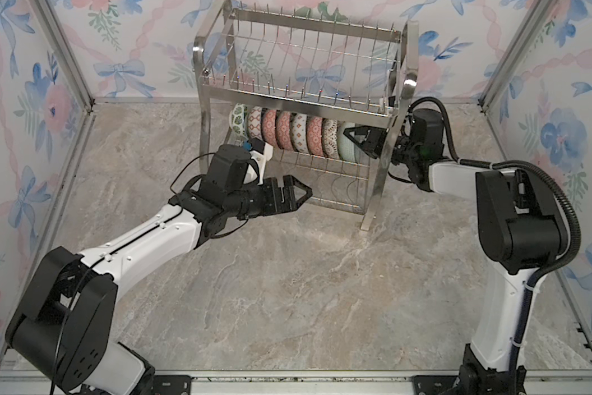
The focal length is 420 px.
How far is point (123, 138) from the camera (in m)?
1.142
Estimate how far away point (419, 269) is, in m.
0.915
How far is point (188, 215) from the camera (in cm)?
61.2
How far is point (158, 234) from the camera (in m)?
0.554
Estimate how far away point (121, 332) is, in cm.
82.9
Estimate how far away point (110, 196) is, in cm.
102.8
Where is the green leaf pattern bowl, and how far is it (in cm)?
(237, 135), 104.2 cm
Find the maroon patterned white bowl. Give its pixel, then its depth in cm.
(330, 125), 100.6 cm
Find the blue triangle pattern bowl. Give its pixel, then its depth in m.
(254, 114), 1.027 m
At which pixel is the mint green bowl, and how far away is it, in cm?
(348, 150), 99.1 cm
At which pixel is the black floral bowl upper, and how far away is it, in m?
(315, 140), 0.999 m
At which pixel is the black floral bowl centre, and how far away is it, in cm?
(269, 118), 102.3 cm
